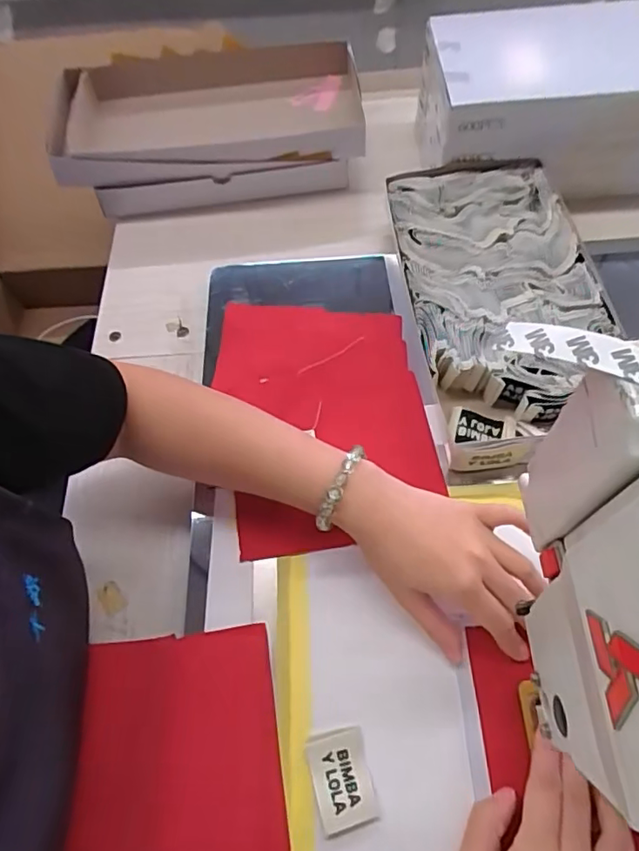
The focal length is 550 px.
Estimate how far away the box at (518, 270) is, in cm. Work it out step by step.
Opposite edges: (448, 165), (522, 465)
True size ≈ 28.0 cm
Apparent size = √((522 - 448)² + (465 - 165)²) = 309 px
Depth = focal length × true size / apparent size = 550 × 28.0 / 309 = 49.8 cm
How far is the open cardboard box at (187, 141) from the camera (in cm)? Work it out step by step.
Opposite edges: (48, 152), (365, 116)
True size ≈ 36.4 cm
Apparent size = √((365 - 48)² + (152 - 116)²) = 319 px
Depth = focal length × true size / apparent size = 550 × 36.4 / 319 = 62.8 cm
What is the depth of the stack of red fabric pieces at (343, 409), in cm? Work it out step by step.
Opposite edges: (316, 306), (316, 551)
True size ≈ 21.0 cm
Apparent size = 551 - 306 = 245 px
Depth = focal length × true size / apparent size = 550 × 21.0 / 245 = 47.1 cm
